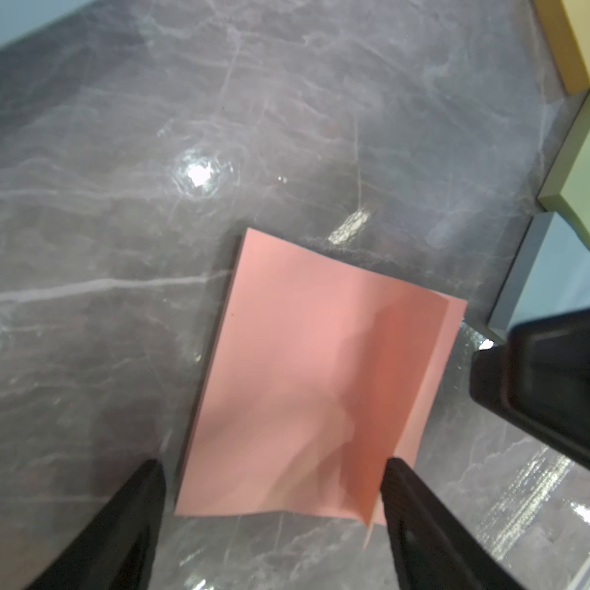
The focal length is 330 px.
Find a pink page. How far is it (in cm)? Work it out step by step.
Pixel: (336, 339)
Edges: (275, 510), (356, 267)
Size in the image = √((356 − 275)² + (510 − 267)²) = 256 px
Physical size ≈ 8.0 cm
Distance = focal length × physical size / size in the image = 330 × 8.0 / 256 = 10.3 cm
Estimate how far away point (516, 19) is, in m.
0.132
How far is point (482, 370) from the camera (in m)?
0.101
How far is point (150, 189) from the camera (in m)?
0.092
